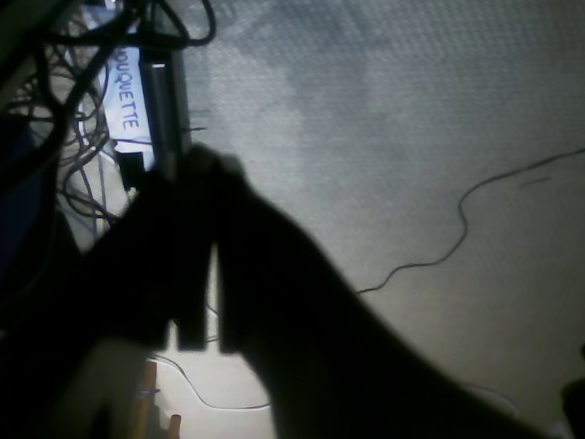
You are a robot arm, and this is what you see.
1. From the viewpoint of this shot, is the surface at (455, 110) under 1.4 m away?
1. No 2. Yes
2
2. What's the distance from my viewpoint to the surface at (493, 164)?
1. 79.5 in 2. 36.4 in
2
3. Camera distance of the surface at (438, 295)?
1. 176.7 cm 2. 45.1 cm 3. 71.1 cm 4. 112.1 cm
4
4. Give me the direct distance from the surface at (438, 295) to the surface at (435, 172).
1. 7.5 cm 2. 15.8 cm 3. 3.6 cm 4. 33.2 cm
4
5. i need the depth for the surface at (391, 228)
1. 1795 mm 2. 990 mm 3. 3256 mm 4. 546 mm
2
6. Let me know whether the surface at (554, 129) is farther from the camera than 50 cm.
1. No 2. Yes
2
